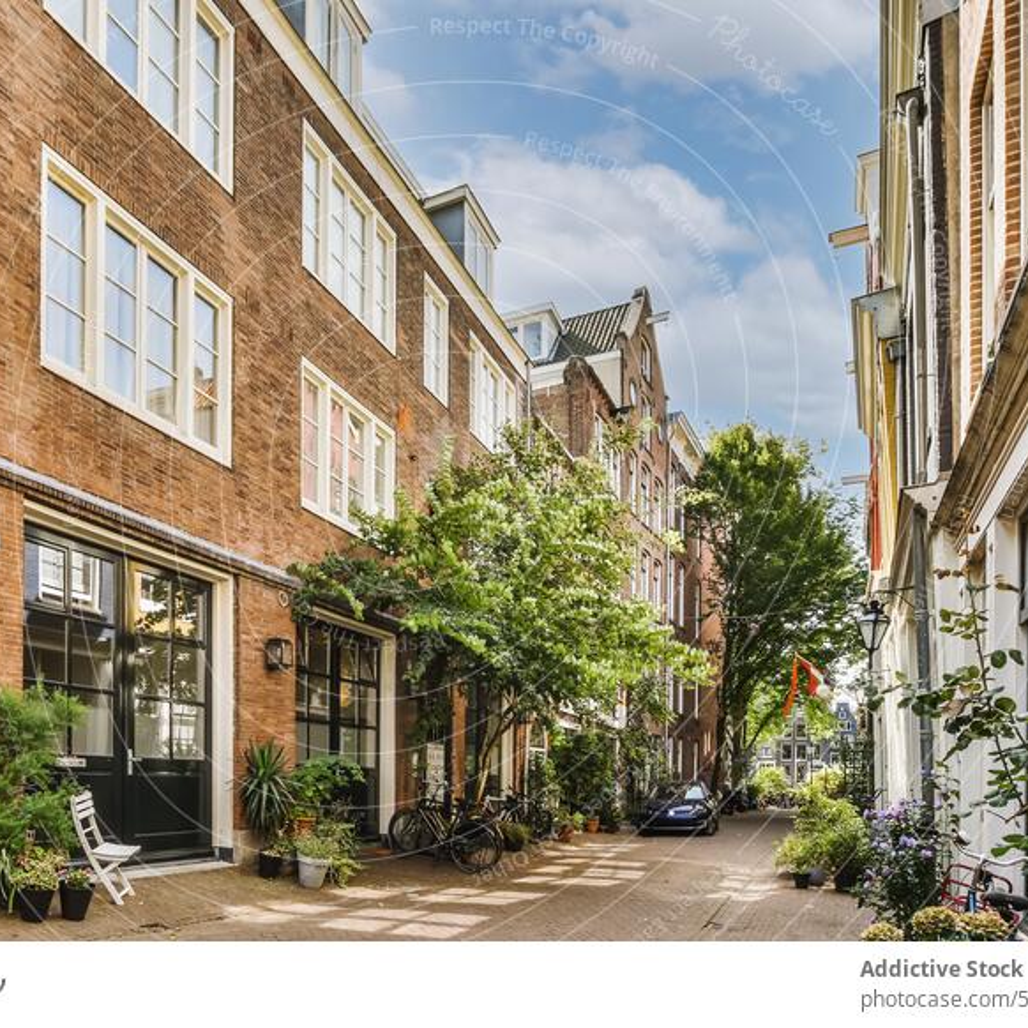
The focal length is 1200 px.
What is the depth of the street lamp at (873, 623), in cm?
773.0
